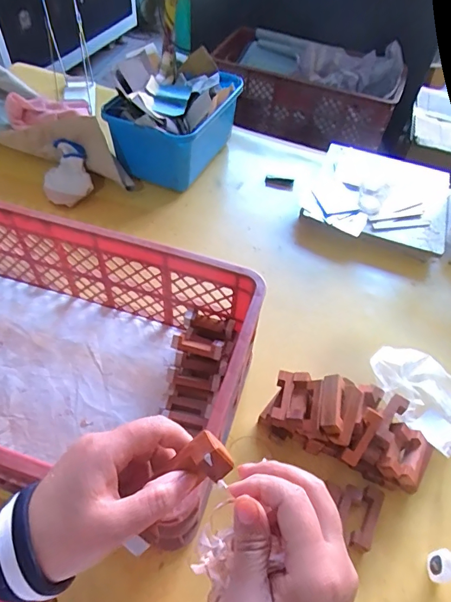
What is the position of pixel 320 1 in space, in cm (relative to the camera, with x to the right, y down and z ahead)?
(33.4, -105.1, 145.8)

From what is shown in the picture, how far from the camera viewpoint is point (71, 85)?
3.887ft

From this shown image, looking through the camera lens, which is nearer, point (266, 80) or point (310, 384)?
point (310, 384)

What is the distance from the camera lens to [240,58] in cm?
139.5

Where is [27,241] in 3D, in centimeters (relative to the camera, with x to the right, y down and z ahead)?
(-31.0, -9.3, 64.9)

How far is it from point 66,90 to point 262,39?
0.685 m

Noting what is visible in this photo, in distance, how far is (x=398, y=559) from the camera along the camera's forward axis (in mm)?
519

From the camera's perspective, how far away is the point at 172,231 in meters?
0.875

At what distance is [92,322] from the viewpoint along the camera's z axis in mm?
697

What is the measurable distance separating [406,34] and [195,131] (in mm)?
977

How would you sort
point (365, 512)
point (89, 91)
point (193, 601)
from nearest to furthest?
point (193, 601) → point (365, 512) → point (89, 91)

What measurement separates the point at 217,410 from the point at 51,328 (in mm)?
376

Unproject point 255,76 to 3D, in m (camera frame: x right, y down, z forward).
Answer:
(0.096, -0.718, 1.327)

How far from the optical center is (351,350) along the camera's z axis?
0.726 meters

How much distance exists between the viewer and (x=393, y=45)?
1.349m

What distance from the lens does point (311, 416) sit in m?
0.542

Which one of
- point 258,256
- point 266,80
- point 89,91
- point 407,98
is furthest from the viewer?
point 407,98

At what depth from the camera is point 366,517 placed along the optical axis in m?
0.534

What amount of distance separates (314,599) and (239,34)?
5.278 ft

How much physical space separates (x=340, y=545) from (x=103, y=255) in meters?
0.506

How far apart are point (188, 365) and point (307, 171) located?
1.904ft

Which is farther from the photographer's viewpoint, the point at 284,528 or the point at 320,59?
the point at 320,59

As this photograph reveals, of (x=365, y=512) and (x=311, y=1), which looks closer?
(x=365, y=512)
